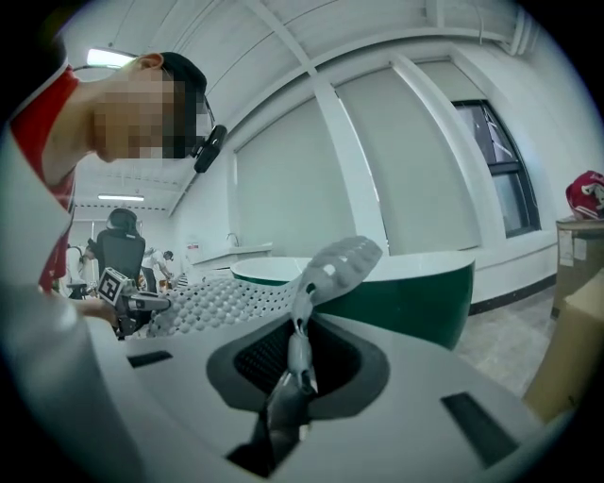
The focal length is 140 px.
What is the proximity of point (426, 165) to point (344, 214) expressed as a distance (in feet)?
2.73

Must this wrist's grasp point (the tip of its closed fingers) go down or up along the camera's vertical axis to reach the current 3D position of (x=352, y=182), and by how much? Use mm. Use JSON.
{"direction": "up", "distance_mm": 535}

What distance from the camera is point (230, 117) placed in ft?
5.29

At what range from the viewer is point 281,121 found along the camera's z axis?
1574mm

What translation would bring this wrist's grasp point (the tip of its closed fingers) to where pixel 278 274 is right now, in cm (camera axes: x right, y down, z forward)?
(-18.7, 20.1, 95.8)

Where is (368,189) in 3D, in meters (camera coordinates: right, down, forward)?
(0.497, -0.409, 1.008)

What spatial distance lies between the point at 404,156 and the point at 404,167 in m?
0.11

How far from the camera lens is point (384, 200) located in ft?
3.52

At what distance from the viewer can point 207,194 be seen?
225.4cm

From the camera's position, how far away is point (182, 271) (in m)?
3.21

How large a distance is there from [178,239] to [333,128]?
4.49 m

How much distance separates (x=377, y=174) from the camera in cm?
108.5

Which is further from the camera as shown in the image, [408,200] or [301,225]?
[301,225]

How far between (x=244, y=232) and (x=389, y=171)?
6.076 feet

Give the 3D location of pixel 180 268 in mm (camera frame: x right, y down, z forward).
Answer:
(-3551, 763, 3303)

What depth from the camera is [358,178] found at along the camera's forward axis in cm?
104.5

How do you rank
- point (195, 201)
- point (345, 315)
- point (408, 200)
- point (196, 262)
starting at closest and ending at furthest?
point (345, 315)
point (408, 200)
point (196, 262)
point (195, 201)

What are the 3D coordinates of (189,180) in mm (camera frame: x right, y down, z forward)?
(-2663, -1422, 2616)

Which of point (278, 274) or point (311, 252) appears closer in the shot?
point (278, 274)

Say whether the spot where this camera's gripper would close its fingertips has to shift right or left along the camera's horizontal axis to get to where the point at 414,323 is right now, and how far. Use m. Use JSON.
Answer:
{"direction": "right", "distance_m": 0.358}

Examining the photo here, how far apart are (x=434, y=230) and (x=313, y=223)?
3.489ft

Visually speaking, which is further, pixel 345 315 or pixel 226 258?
pixel 226 258

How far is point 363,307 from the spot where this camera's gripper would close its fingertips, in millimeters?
375

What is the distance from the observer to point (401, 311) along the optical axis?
1.180 feet

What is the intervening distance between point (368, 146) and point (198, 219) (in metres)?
3.04

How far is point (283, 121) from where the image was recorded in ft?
5.11

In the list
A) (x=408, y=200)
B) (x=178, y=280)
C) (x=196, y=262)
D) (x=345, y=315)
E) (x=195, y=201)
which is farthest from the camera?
(x=195, y=201)
